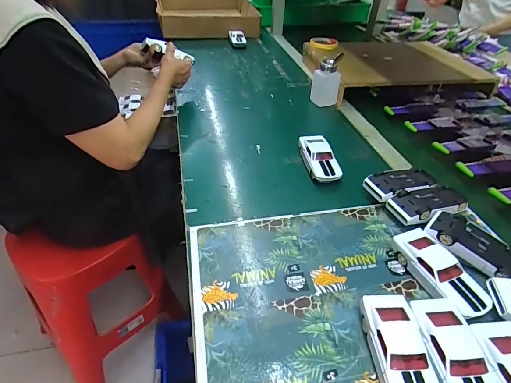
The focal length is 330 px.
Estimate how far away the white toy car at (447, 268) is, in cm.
42.6
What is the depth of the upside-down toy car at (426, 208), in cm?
52.1
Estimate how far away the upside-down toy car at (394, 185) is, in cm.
56.2
